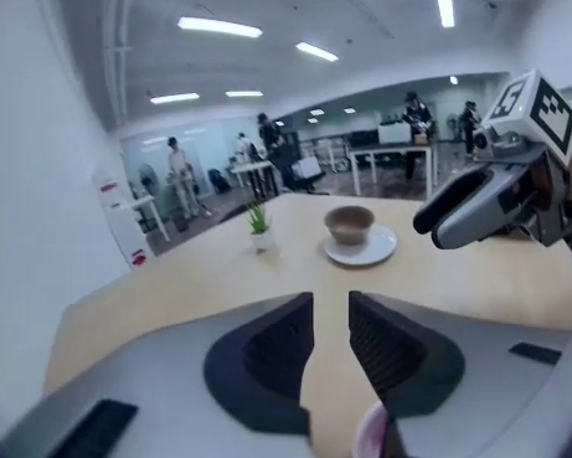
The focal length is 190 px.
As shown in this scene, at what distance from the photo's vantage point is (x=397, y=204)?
51.3 centimetres

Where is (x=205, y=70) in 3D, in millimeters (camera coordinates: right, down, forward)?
(-2451, -4171, 4033)

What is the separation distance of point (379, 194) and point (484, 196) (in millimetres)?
2919

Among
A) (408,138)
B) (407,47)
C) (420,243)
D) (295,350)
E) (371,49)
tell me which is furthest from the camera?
(371,49)

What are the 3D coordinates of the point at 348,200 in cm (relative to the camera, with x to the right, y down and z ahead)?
(22.5, -10.3, 65.3)

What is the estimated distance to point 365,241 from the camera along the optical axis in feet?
1.294

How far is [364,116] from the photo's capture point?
4.236 metres

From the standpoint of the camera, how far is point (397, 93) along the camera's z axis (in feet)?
11.294

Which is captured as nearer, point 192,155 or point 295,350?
point 295,350

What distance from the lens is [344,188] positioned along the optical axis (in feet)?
11.036

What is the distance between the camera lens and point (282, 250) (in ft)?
1.537

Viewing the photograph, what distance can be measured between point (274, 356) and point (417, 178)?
3.872 metres

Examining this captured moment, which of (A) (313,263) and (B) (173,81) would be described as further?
(B) (173,81)

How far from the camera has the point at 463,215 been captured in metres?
0.108

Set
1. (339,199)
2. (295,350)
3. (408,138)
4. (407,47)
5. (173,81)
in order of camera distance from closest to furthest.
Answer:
(295,350)
(339,199)
(408,138)
(407,47)
(173,81)

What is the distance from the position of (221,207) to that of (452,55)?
626.9 centimetres

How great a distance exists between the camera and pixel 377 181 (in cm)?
322.1

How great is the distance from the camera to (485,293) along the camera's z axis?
175mm

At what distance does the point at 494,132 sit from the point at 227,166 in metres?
5.909

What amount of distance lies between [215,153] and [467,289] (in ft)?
19.316

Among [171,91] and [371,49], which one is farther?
[171,91]

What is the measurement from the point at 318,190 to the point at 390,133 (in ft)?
5.790

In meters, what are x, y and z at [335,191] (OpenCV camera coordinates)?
(0.892, -0.674, 3.271)
